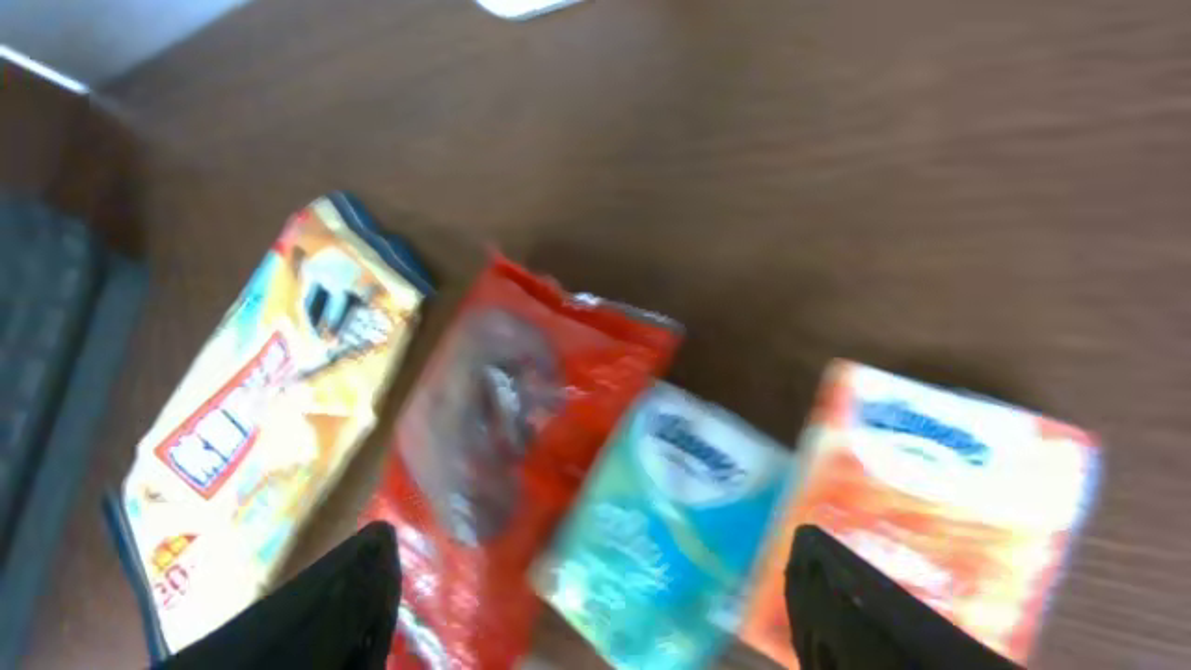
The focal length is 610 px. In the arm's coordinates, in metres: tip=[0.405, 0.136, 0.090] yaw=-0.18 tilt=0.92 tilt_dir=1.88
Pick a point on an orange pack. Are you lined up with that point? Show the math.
Orange pack: pixel (931, 503)
Going straight down, the gripper lands at: (741, 555)
Offset right in the picture ~ 0.045 m
Offset up in the picture ~ 0.011 m
Picture right, in the arm's axes = (cos(yaw), sin(yaw)) = (cos(-0.18), sin(-0.18)) = (0.984, -0.179)
Picture up, in the arm's axes = (-sin(yaw), cos(yaw)) = (0.179, 0.984)
Move = offset right * picture right + offset up * picture up = 0.045 * (0.984, -0.179) + 0.011 * (0.179, 0.984) = (0.046, 0.003) m
New position = tip + move = (0.405, 0.136) + (0.046, 0.003) = (0.451, 0.139) m
Length of the move = sqrt(0.046**2 + 0.003**2) = 0.046 m
Lined up (within 0.02 m)? 0.046 >= 0.02, so no
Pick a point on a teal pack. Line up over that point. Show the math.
Teal pack: pixel (661, 512)
Going straight down, the gripper lands at: (741, 555)
Offset right in the picture ~ -0.020 m
Offset up in the picture ~ 0.011 m
Picture right, in the arm's axes = (cos(yaw), sin(yaw)) = (cos(-0.18), sin(-0.18)) = (0.984, -0.179)
Picture up, in the arm's axes = (-sin(yaw), cos(yaw)) = (0.179, 0.984)
Move = offset right * picture right + offset up * picture up = -0.020 * (0.984, -0.179) + 0.011 * (0.179, 0.984) = (-0.018, 0.014) m
New position = tip + move = (0.405, 0.136) + (-0.018, 0.014) = (0.387, 0.150) m
Length of the move = sqrt((-0.018)**2 + 0.014**2) = 0.023 m
Lined up to begin with (within 0.02 m)? 0.023 >= 0.02, so no
